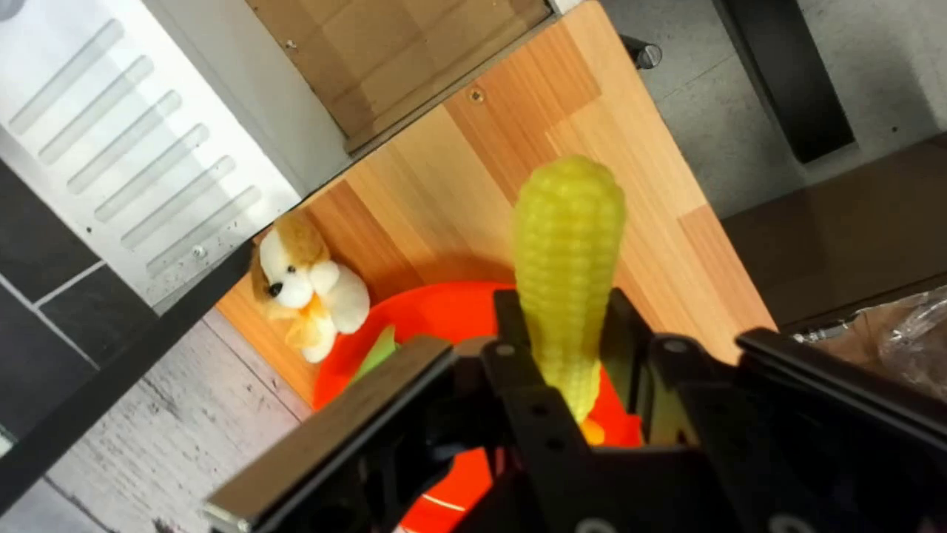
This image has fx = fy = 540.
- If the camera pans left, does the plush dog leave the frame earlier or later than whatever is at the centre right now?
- later
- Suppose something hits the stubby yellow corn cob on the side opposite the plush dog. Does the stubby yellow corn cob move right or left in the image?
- left
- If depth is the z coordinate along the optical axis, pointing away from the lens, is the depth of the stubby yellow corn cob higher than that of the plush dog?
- no
